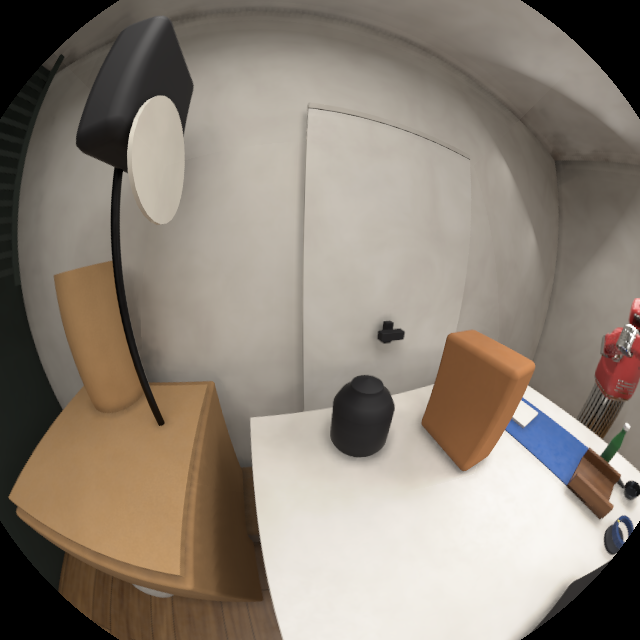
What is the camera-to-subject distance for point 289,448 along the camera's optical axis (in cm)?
61.5

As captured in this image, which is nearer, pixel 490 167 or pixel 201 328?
pixel 201 328

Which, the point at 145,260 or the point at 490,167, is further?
the point at 490,167

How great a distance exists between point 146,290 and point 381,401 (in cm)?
95.5

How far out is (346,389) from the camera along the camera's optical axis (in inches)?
23.73

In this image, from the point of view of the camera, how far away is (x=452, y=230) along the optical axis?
949 mm

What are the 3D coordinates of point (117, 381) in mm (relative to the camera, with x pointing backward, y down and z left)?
(-534, 208, 685)

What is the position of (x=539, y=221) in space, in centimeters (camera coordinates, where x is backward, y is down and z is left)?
(-123.1, -89.2, -198.8)

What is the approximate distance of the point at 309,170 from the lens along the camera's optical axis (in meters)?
0.714

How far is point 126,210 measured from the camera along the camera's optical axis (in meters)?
0.608

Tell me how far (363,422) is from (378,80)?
4.785 ft

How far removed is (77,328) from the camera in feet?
1.338

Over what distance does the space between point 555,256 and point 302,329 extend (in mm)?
2834

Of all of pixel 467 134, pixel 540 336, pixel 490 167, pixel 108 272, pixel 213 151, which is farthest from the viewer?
pixel 540 336

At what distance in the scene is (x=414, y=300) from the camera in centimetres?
101.6

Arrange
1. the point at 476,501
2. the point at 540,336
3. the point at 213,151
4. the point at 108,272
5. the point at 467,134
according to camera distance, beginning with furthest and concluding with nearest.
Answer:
the point at 540,336
the point at 467,134
the point at 213,151
the point at 108,272
the point at 476,501

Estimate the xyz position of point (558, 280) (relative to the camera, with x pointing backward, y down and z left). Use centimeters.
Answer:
(-150.8, -44.2, -266.7)

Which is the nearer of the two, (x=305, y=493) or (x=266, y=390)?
(x=305, y=493)

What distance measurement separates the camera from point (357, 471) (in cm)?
53.6

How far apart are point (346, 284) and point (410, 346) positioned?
497 mm

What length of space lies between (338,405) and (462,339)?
38.5cm

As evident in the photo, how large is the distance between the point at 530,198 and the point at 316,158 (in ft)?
6.148

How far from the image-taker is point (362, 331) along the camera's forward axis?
99.4 centimetres
